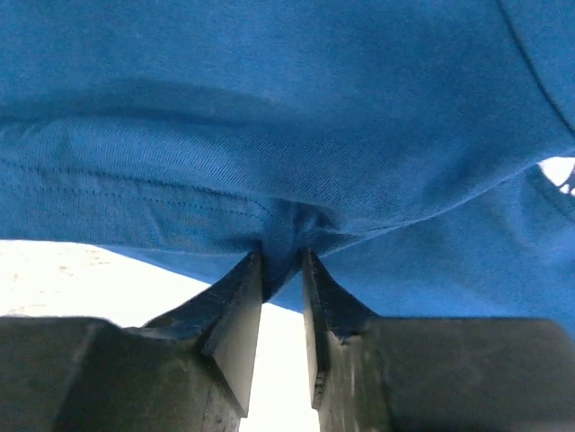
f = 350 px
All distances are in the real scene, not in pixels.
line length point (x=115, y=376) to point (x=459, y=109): 13.1cm
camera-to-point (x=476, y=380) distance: 3.0cm
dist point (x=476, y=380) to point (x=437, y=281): 13.5cm
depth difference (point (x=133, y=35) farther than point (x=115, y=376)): 8.3cm
